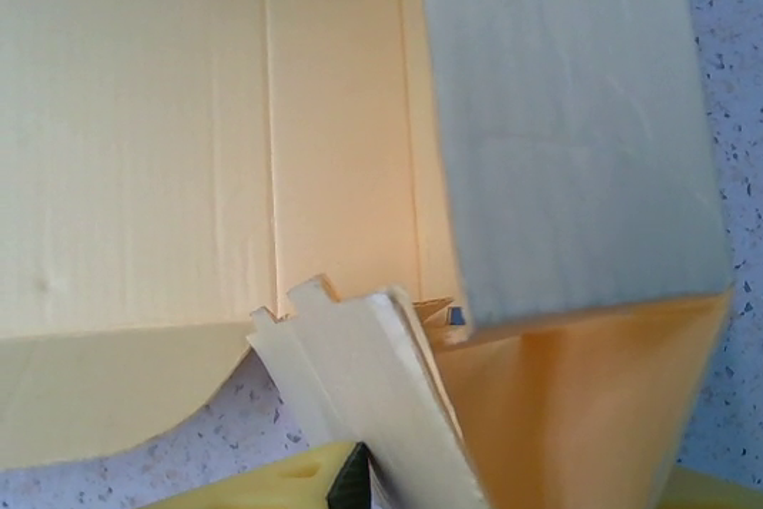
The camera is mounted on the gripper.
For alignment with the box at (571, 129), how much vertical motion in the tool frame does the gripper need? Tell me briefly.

Looks like 2.4 in up.

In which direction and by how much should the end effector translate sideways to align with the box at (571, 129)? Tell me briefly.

About 0.4 in right, I think.

